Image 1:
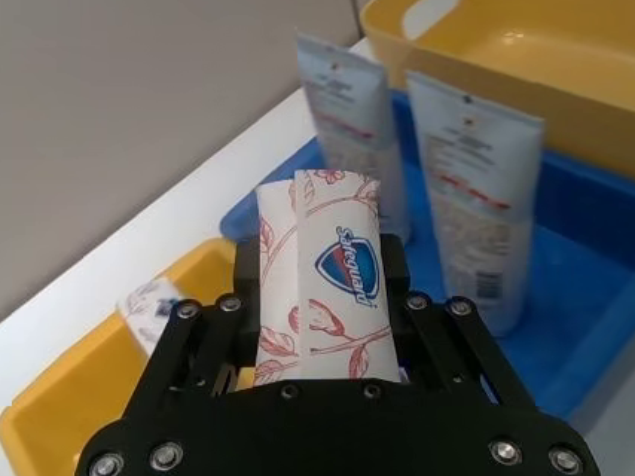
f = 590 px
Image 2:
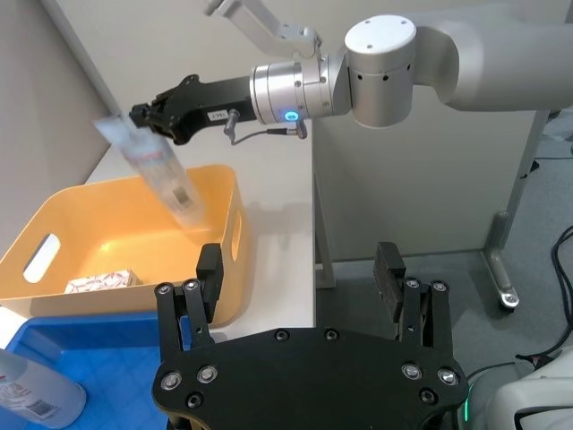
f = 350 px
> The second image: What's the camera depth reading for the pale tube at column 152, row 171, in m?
approx. 0.403 meters
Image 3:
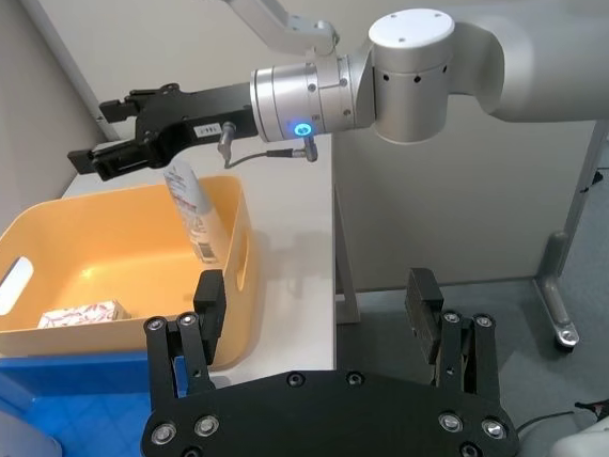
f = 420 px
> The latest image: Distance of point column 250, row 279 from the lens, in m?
approx. 0.458 meters
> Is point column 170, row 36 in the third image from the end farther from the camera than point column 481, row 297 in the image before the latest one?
no
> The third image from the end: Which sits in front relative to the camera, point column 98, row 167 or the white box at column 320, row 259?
the white box at column 320, row 259
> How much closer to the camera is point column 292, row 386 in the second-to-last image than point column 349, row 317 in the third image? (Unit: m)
1.254 meters
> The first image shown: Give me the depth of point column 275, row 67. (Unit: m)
approx. 0.631 meters
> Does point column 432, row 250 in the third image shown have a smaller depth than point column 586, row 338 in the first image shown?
no
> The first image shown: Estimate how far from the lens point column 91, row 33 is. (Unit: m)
approx. 0.458 meters
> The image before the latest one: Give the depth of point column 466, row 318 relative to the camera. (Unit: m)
approx. 1.208 meters
